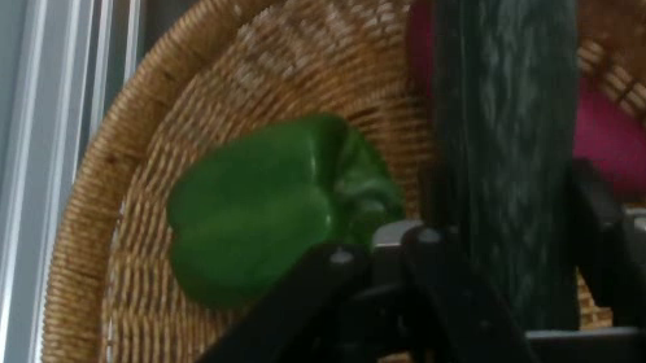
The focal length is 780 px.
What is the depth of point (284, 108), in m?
0.35
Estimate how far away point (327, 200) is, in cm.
27.2
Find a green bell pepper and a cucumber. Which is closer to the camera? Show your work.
Green bell pepper: at (274, 208), depth ≈ 27.5 cm
Cucumber: at (501, 26), depth ≈ 16.5 cm
Compare the depths: 16.5 < 27.5
Closer: cucumber
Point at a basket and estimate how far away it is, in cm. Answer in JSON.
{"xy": [274, 39], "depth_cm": 33.9}
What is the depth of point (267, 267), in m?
0.27
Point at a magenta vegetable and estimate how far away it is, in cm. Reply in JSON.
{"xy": [618, 136], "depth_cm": 27.2}
